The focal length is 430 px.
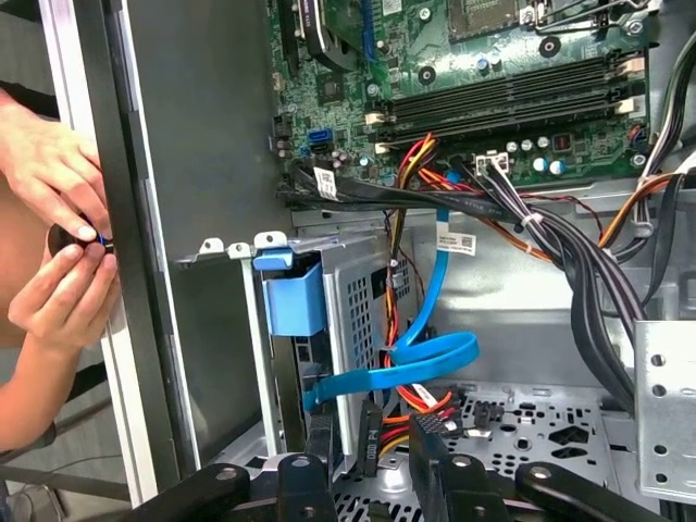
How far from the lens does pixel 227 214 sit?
27.1 centimetres

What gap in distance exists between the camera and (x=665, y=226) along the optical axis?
0.610 ft

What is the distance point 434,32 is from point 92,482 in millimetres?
860

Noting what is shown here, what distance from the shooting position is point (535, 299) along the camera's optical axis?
297 millimetres

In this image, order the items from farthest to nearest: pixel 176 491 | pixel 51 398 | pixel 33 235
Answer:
pixel 33 235, pixel 51 398, pixel 176 491

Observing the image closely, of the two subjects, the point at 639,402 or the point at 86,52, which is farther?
the point at 86,52

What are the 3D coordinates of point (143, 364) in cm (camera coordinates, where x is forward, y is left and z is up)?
(21.5, 10.1, -5.0)

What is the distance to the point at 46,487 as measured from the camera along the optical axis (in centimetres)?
75.9

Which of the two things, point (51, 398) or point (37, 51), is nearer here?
point (51, 398)

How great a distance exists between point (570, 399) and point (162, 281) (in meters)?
0.272

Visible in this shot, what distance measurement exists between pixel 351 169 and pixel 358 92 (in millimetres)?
54

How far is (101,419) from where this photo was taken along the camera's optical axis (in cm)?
175.2

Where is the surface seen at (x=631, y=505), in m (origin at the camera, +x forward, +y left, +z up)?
(0.095, -0.063, -0.053)

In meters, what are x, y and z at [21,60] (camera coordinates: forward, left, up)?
(1.630, 1.237, 0.784)

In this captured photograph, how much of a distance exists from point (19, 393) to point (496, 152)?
0.630 m

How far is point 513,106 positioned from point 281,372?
0.209 meters

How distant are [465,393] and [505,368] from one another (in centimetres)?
3.4

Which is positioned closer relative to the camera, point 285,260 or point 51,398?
point 285,260

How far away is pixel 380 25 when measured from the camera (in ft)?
0.970

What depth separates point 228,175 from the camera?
275mm

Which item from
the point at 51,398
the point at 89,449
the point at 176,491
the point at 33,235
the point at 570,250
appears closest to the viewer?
the point at 176,491

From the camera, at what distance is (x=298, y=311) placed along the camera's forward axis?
7.56 inches

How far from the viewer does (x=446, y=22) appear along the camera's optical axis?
0.278m
